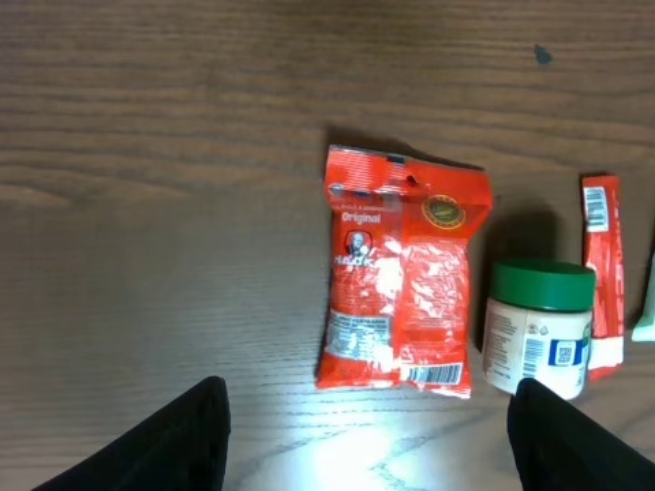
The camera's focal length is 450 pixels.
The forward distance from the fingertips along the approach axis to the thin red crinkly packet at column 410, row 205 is 199 mm.
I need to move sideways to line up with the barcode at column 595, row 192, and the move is 170 mm to the right.
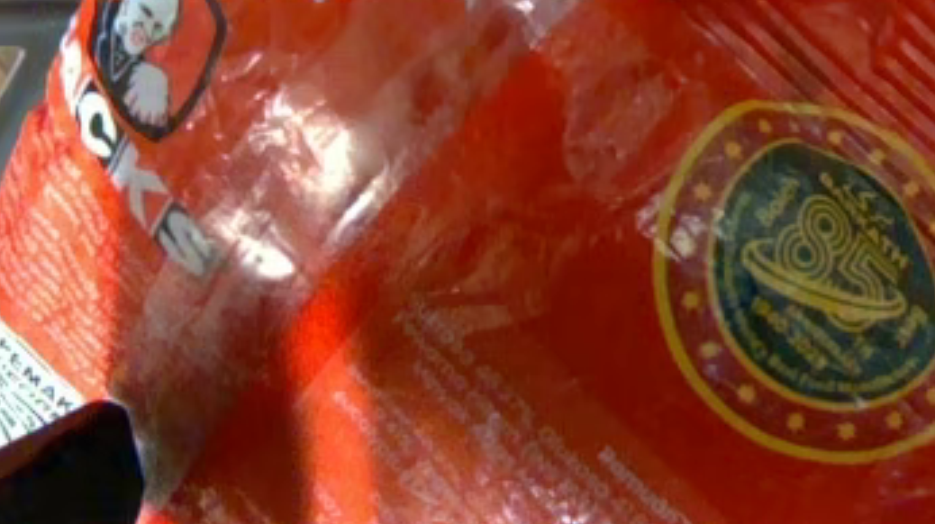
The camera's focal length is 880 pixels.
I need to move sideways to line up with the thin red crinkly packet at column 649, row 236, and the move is 8 mm to the right.
